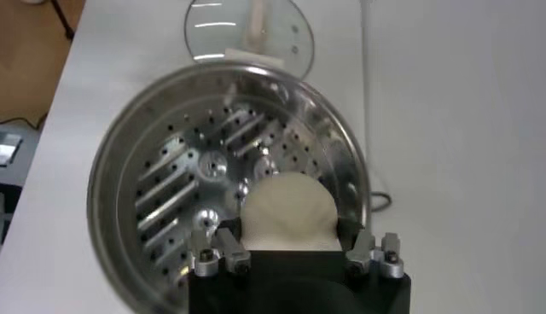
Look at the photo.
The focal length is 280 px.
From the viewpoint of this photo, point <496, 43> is 32.1 inches away.
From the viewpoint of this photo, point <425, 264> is 21.6 inches away.
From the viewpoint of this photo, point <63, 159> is 17.9 inches away.
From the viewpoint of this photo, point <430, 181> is 24.4 inches away.
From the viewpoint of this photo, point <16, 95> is 45.4 inches away.
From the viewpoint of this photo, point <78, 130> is 18.6 inches away.
